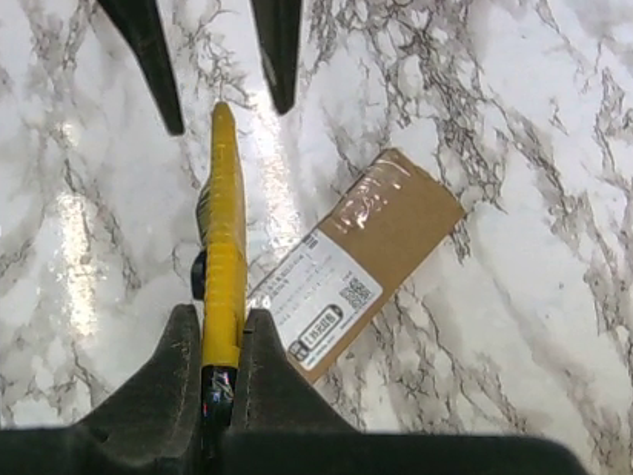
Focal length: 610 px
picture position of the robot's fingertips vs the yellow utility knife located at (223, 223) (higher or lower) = lower
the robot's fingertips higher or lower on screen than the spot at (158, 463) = higher
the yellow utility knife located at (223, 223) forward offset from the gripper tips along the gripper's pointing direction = 0.9 inches
